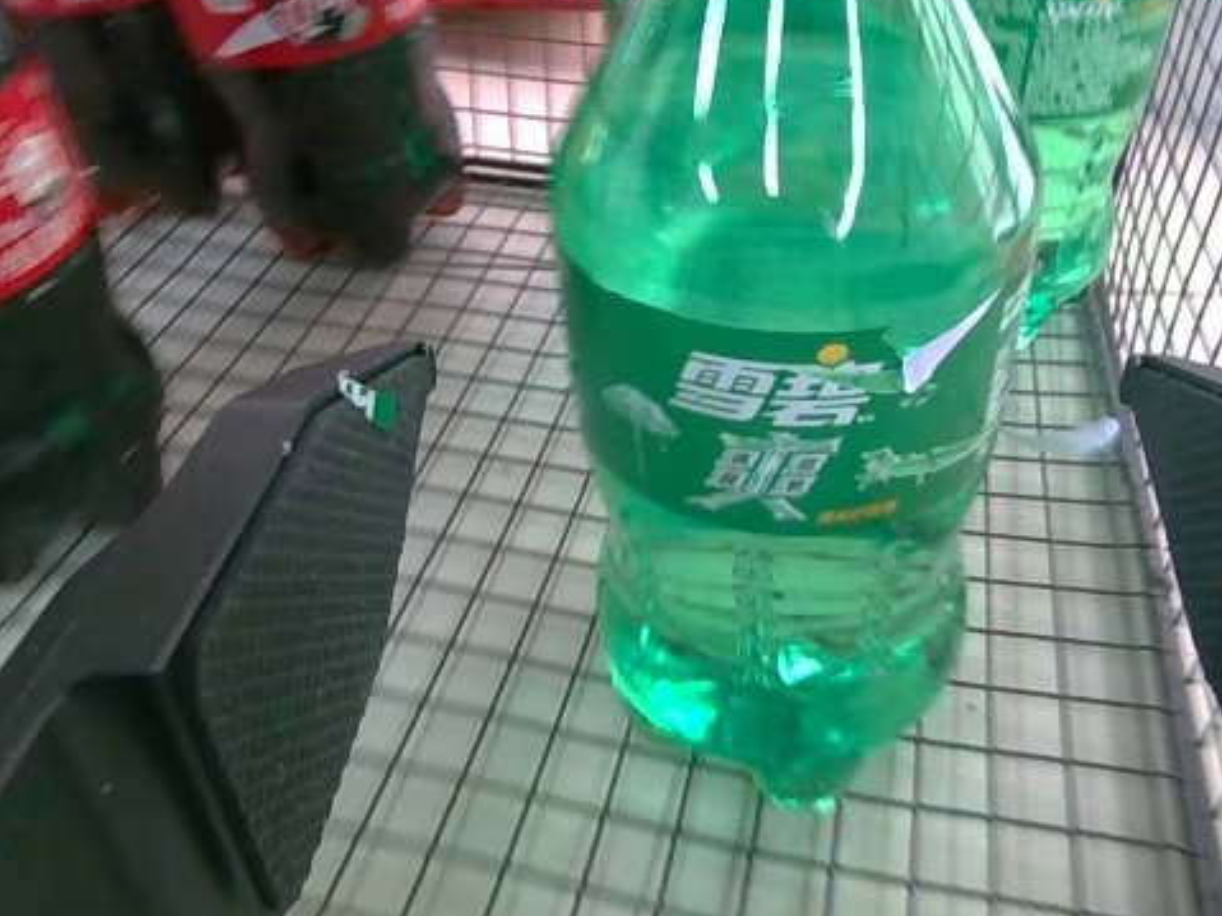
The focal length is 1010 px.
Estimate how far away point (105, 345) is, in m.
0.202
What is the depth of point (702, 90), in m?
0.109
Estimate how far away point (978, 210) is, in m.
0.115
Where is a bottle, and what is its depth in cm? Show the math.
Position in the image: (746, 432)
Edge pixels: (562, 261), (1029, 261)
Span in pixels = 1029 - 562 = 467 px
Real span ≈ 5.7 cm
Distance = focal length * real span / span in pixels = 1010 * 5.7 / 467 = 12.3 cm
